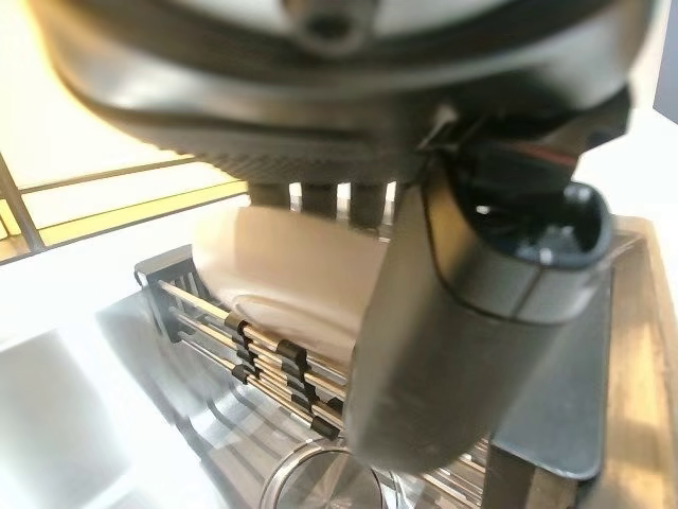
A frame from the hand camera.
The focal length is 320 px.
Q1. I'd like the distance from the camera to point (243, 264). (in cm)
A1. 10 centimeters.

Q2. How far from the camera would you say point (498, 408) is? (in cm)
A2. 7 centimeters.

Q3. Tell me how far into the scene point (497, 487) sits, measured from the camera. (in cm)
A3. 10 centimeters.

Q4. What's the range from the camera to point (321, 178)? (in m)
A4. 0.07 meters.

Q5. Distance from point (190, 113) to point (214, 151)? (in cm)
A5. 1 centimeter.

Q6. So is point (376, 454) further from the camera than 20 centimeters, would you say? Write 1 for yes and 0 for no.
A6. 0

